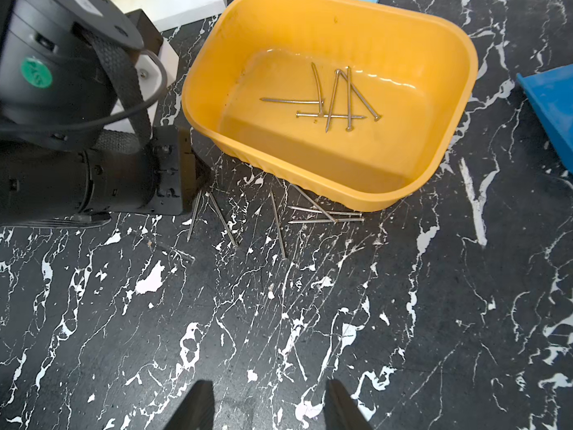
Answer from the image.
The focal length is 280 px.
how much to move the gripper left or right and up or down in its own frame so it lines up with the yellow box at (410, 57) Right: 135 millimeters, up: 111 millimeters.
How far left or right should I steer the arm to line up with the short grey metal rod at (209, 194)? Left: 71 millimeters.
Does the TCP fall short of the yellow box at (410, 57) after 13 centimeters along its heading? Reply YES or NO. YES.
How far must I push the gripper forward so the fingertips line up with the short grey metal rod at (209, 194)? 245 millimeters.
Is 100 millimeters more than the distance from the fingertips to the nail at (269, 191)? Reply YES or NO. NO.
